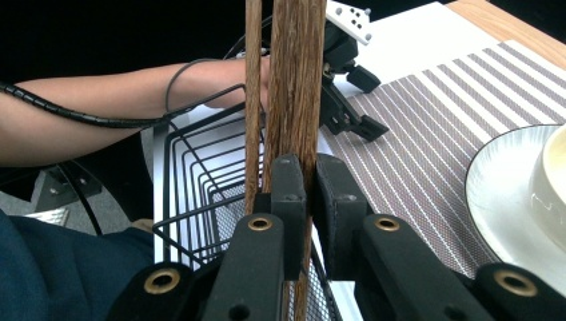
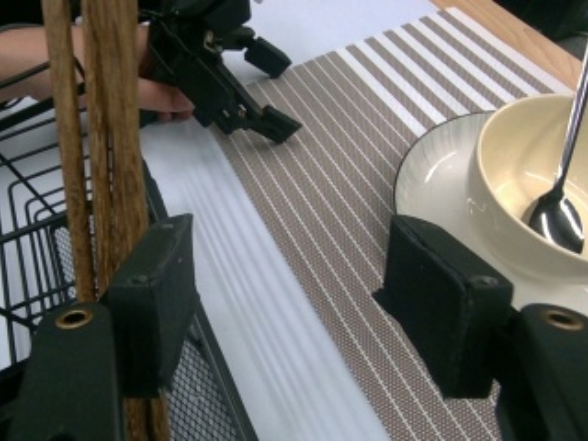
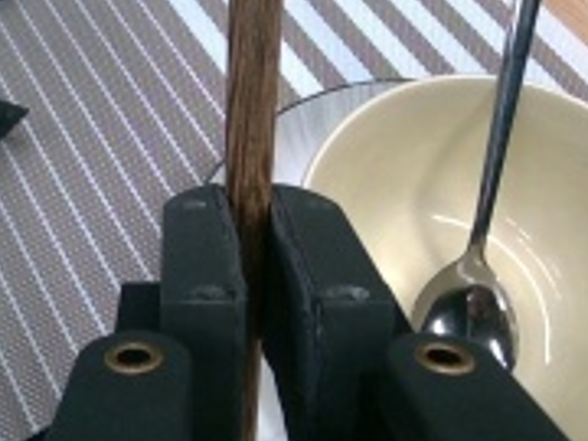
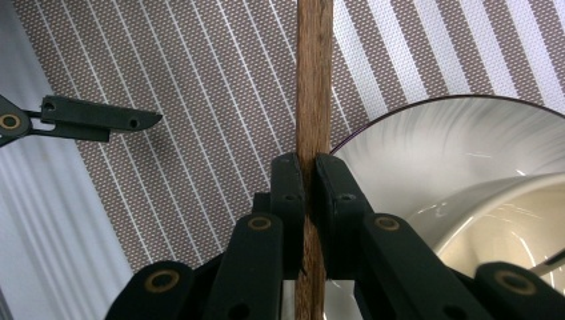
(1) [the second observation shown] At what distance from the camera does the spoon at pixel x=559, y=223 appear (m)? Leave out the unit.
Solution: 0.256
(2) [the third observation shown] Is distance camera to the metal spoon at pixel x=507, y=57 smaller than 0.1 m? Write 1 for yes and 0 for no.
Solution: 0
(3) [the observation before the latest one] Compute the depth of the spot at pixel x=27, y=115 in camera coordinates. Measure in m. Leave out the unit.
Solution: 0.302
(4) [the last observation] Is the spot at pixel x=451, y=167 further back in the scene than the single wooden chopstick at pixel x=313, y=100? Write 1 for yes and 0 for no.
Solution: 1
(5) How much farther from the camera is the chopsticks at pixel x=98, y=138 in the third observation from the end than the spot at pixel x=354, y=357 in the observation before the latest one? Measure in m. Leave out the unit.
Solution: 0.045
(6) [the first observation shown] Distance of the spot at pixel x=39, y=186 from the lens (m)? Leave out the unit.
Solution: 1.330
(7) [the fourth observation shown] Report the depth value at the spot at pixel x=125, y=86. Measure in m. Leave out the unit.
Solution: 0.156
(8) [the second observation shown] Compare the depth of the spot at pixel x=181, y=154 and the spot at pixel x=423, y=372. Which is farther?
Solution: spot at pixel x=181, y=154
